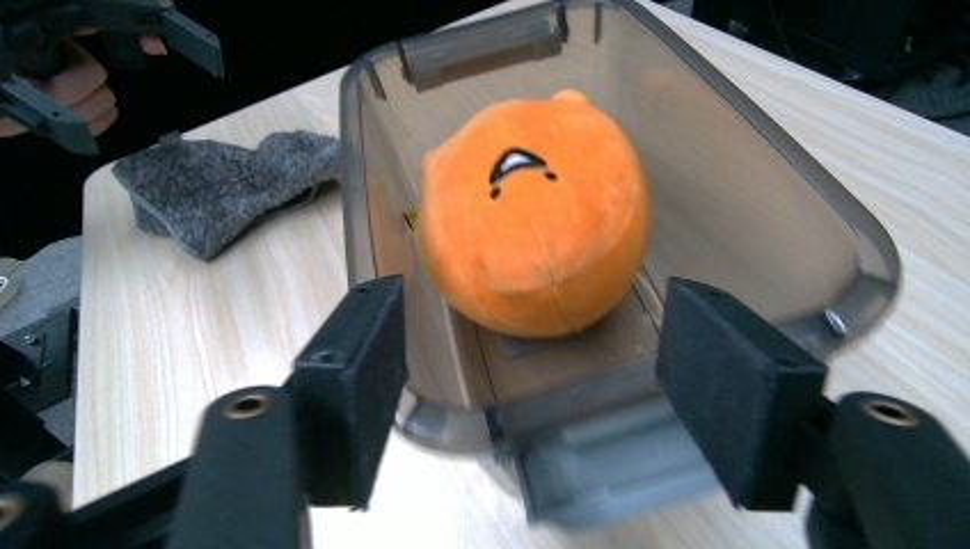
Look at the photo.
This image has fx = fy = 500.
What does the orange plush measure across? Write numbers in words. eleven centimetres
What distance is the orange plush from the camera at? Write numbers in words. twenty-one centimetres
